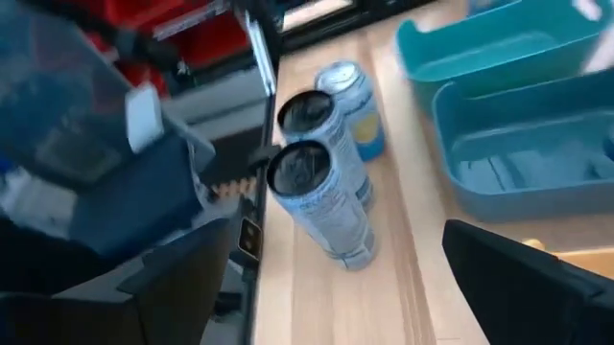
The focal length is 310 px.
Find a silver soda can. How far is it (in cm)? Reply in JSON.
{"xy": [312, 195], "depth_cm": 22.5}
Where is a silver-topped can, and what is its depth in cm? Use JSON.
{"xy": [342, 80], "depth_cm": 33.4}
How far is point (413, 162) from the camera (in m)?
0.386
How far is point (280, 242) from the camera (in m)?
0.393
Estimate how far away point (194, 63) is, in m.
0.736
